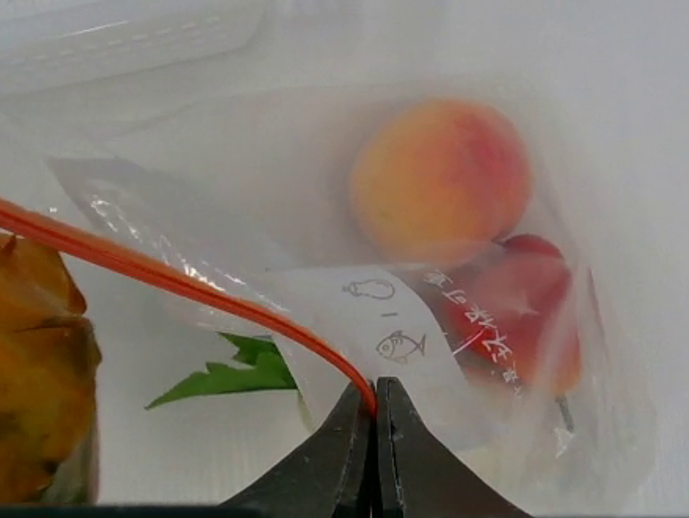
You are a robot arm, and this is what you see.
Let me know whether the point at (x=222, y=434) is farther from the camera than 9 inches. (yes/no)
Yes.
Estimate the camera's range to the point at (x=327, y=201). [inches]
Approximately 12.8 inches.
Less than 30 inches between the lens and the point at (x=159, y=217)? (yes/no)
Yes.
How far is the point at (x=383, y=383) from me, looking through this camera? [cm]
Close to 13.7 centimeters.
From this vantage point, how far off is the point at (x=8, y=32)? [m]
Its depth is about 0.235 meters.
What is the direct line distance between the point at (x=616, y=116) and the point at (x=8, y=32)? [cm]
Looks like 28.9 centimeters.
